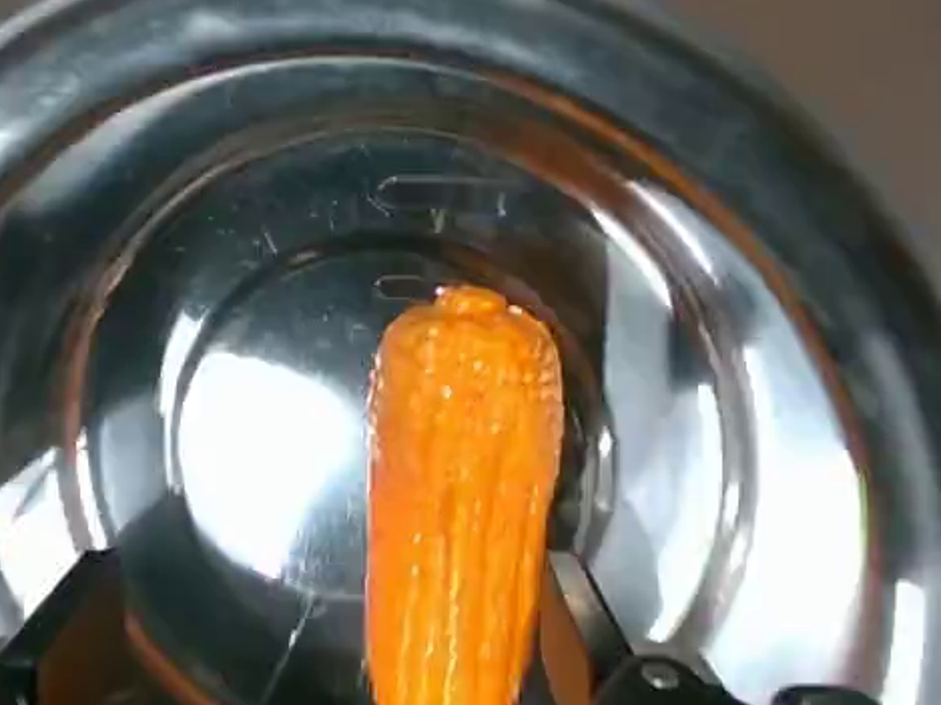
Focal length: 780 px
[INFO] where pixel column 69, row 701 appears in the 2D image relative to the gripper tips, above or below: below
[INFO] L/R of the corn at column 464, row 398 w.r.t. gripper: right
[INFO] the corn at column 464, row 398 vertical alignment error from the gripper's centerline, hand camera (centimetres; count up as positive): 3.4
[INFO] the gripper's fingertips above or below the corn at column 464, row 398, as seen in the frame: below
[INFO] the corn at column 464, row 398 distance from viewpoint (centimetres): 15.4
